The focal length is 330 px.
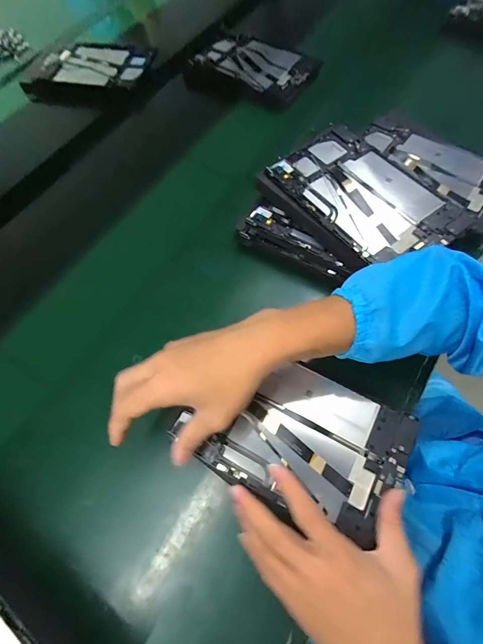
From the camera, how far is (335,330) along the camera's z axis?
0.29 metres

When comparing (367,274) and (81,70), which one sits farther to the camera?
(81,70)

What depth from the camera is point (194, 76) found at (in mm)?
678

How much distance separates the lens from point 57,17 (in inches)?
47.12

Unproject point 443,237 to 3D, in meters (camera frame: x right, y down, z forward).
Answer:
(0.244, -0.102, 0.396)

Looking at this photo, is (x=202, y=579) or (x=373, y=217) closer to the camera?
(x=202, y=579)

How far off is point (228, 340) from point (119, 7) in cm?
148.1

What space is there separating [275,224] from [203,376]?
10.68 inches

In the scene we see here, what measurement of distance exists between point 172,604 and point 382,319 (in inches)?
13.67

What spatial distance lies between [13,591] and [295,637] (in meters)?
0.27

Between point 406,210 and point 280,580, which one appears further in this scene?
point 406,210

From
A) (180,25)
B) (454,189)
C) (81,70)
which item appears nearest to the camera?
(454,189)

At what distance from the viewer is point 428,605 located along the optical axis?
0.30m

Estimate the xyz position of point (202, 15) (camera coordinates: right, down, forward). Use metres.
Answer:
(-0.128, -0.990, 1.058)

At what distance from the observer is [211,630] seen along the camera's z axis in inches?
12.45

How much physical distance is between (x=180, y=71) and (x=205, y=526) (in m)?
0.82

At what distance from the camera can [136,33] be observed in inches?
48.35

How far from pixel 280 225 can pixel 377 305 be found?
0.709 ft

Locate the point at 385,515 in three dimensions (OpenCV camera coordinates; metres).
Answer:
(0.135, 0.182, 0.307)

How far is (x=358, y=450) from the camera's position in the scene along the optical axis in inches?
13.92

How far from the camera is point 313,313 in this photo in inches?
11.93

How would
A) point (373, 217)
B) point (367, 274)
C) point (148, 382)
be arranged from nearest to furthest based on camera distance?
point (148, 382), point (367, 274), point (373, 217)

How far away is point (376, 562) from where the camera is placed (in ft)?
0.93
